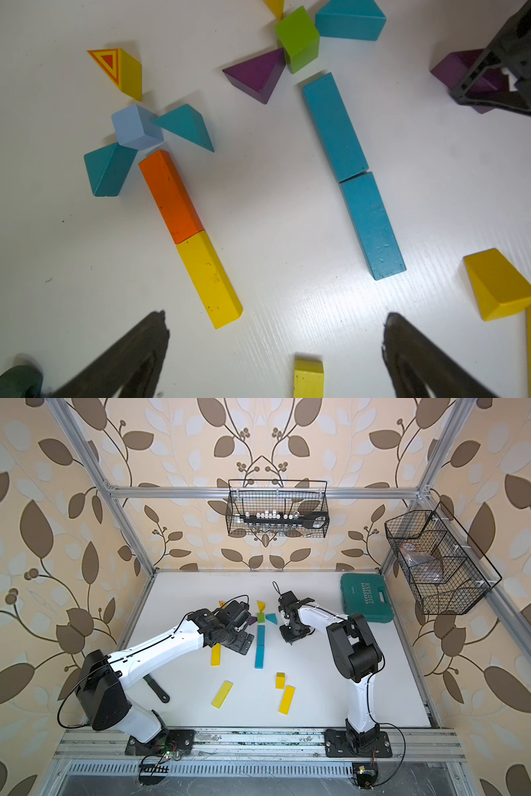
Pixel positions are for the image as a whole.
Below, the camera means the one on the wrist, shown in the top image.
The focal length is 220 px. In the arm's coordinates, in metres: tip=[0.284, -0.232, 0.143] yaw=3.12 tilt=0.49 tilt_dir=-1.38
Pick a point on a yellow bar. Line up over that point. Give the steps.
Yellow bar: at (210, 279)
Going straight down, the gripper lands at: (289, 252)
Error right in the image ~ -0.078 m
Error up in the image ~ -0.025 m
Image right, in the arm's axes = (cos(yaw), sin(yaw)) = (cos(3.12), sin(3.12)) = (-1.000, 0.022)
Image up, in the arm's axes = (-sin(yaw), cos(yaw)) = (-0.022, -1.000)
Move = error right * image right + error up * image up = -0.078 * (-1.000, 0.022) + (-0.025) * (-0.022, -1.000) = (0.079, 0.023) m
Target = tip + move = (0.284, -0.232) + (0.079, 0.023) = (0.363, -0.209) m
Distance to move = sqrt(0.079**2 + 0.023**2) = 0.082 m
Lined up before moving (within 0.02 m)? 0.082 >= 0.02, so no
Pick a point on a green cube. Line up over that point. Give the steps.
Green cube: at (297, 37)
Going straight down, the gripper lands at: (289, 252)
Error right in the image ~ 0.008 m
Error up in the image ~ 0.179 m
Image right, in the arm's axes = (cos(yaw), sin(yaw)) = (cos(3.12), sin(3.12)) = (-1.000, 0.022)
Image up, in the arm's axes = (-sin(yaw), cos(yaw)) = (-0.022, -1.000)
Move = error right * image right + error up * image up = 0.008 * (-1.000, 0.022) + 0.179 * (-0.022, -1.000) = (-0.012, -0.179) m
Target = tip + move = (0.284, -0.232) + (-0.012, -0.179) = (0.272, -0.411) m
Distance to move = sqrt((-0.012)**2 + (-0.179)**2) = 0.179 m
Lined up before moving (within 0.02 m)? 0.179 >= 0.02, so no
